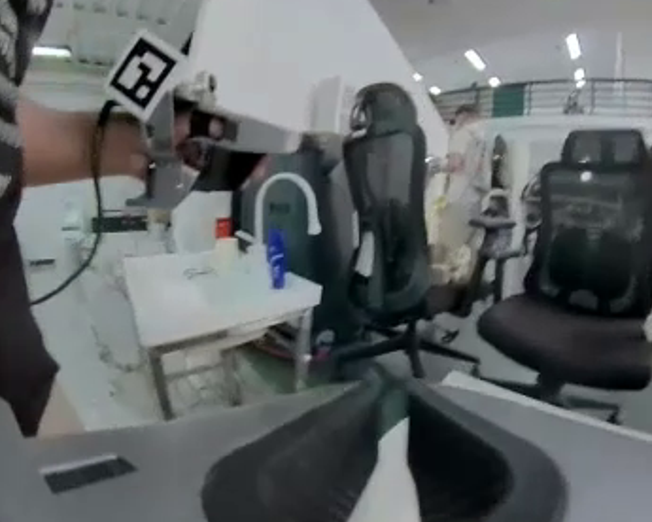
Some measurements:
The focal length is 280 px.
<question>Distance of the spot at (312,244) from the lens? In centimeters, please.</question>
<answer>133.0 cm</answer>
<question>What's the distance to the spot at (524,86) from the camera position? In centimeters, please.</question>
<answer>452.0 cm</answer>
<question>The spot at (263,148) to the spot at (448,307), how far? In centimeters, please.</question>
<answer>93.8 cm</answer>
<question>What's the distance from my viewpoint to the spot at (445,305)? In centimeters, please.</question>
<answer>98.4 cm</answer>
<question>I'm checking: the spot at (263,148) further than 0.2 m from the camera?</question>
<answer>Yes</answer>
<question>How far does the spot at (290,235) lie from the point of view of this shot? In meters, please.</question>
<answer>1.297 m</answer>
